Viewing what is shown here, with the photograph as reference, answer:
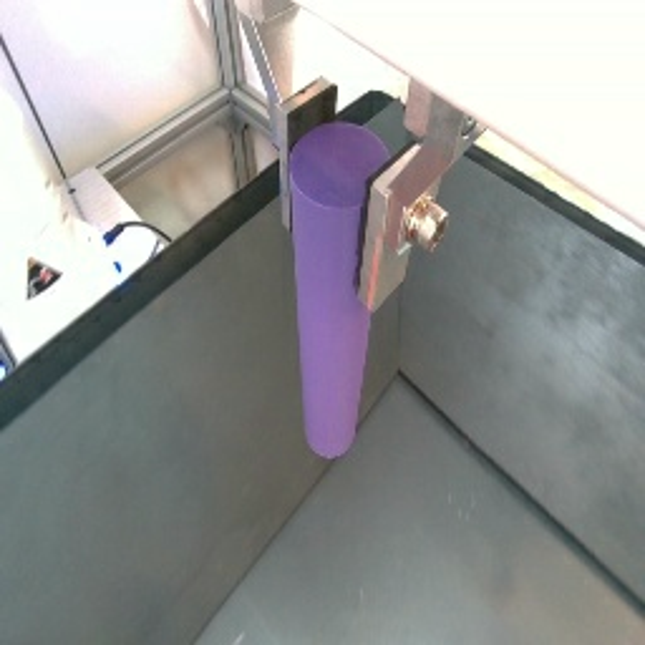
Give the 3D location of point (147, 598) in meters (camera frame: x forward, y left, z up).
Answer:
(0.329, 0.141, -0.173)

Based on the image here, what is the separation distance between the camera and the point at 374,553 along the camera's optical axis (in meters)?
0.39

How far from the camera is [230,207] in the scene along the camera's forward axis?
1.310ft

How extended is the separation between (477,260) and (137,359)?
0.35 m

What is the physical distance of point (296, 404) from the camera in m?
0.40

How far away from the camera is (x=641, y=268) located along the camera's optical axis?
0.36 metres

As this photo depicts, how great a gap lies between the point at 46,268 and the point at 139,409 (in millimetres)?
185

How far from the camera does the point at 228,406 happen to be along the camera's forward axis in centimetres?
36.5

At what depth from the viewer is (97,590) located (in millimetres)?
309

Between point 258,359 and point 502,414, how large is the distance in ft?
0.86

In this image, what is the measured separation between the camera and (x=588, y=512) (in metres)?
0.38

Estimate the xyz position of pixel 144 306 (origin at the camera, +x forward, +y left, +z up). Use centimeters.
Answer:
(32.7, 14.2, 1.2)

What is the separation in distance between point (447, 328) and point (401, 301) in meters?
0.06

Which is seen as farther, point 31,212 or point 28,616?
point 31,212

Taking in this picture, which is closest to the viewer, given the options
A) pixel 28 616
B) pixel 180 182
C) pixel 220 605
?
pixel 28 616

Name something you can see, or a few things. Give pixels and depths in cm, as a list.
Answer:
- slim purple peg (328, 303): 16.1 cm

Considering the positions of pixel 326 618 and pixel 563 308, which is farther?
pixel 563 308

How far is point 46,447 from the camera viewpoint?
290mm
